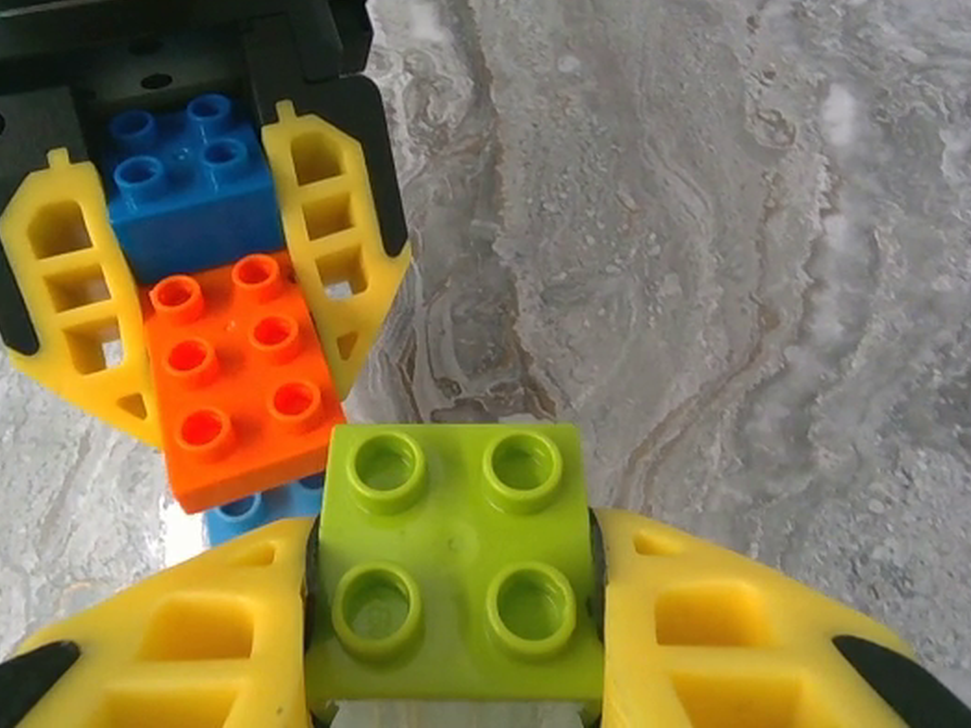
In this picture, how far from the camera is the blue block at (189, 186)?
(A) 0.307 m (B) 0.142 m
(B) 0.142 m
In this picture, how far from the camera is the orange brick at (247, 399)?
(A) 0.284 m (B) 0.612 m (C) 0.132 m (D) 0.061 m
(C) 0.132 m
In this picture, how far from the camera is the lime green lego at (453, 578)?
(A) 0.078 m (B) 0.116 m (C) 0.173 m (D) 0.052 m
(A) 0.078 m
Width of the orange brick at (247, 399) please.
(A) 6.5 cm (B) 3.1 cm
(B) 3.1 cm
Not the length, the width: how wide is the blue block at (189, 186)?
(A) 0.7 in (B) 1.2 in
(B) 1.2 in
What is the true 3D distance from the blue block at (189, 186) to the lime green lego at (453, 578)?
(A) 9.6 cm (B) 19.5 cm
(A) 9.6 cm
